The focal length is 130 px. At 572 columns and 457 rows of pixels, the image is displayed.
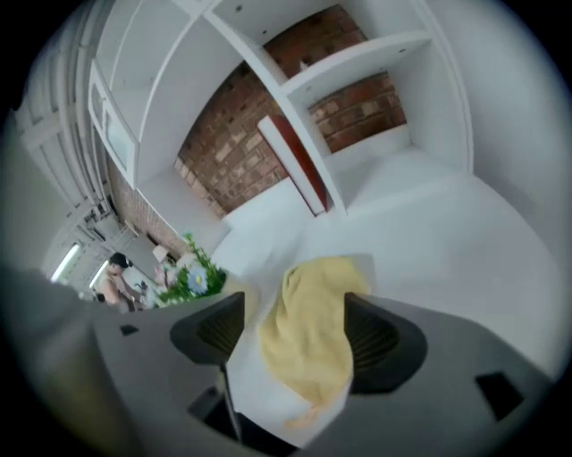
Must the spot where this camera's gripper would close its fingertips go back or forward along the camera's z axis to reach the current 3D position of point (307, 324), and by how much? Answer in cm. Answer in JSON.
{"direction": "forward", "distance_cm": 4.6}

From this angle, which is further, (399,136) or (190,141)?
(190,141)

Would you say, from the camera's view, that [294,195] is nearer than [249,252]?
No

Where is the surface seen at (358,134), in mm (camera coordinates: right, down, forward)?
(248, -337, 398)

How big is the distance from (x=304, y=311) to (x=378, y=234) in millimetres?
170

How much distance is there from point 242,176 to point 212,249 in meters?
0.43

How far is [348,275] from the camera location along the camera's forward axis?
179mm

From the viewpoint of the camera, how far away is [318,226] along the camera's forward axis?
319mm

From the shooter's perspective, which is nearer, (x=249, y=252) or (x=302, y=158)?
(x=302, y=158)

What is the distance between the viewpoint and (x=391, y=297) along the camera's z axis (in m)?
0.13

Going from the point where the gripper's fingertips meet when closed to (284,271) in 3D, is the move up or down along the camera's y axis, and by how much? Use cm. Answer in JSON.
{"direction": "down", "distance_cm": 4.1}

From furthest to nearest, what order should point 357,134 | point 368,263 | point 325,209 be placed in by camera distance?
point 357,134 → point 325,209 → point 368,263

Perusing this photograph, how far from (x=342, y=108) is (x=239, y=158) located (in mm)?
476

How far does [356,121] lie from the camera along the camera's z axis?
0.37 metres

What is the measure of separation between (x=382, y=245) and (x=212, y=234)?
795mm

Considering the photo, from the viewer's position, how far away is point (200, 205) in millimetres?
696

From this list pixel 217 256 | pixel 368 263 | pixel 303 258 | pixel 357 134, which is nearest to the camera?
pixel 368 263

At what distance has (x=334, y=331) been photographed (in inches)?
5.11

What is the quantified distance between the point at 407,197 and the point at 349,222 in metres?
0.13

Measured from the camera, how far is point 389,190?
0.24m

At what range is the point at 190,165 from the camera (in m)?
0.65

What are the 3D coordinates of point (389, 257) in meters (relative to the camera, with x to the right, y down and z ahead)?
(0.144, 0.043, 0.167)

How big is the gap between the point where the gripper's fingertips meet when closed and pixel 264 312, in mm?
162

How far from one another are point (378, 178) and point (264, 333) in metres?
0.40

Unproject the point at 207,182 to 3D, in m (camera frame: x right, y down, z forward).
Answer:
(-0.485, -0.269, 0.706)

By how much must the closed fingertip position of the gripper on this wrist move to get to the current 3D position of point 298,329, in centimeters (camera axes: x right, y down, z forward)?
(1.9, 8.2, 4.6)

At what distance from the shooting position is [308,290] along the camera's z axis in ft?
0.61
